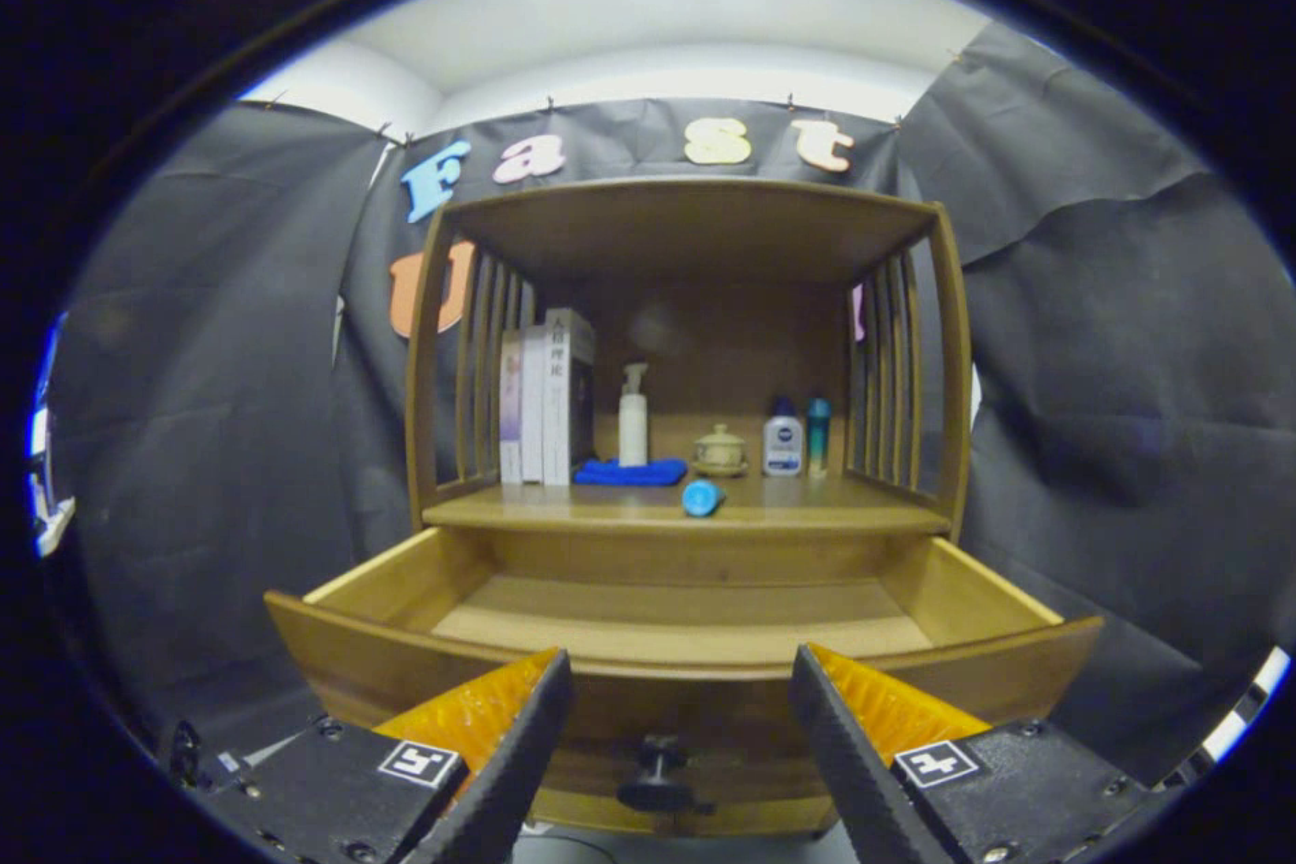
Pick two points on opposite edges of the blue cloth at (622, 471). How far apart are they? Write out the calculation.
Physical size ≈ 15.1 cm
Edges: (577, 471), (686, 471)
Apparent size = 686 − 577 = 109 px
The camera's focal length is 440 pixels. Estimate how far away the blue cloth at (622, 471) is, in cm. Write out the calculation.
Distance from the camera = focal length × physical size / apparent size = 440 × 15.1 / 109 = 61.0 cm
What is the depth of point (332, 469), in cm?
92.0
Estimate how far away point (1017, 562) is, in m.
0.756
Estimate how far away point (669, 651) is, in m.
0.364
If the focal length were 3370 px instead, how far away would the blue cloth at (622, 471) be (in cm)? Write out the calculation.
Distance from the camera = focal length × physical size / apparent size = 3370 × 15.1 / 109 = 466.9 cm
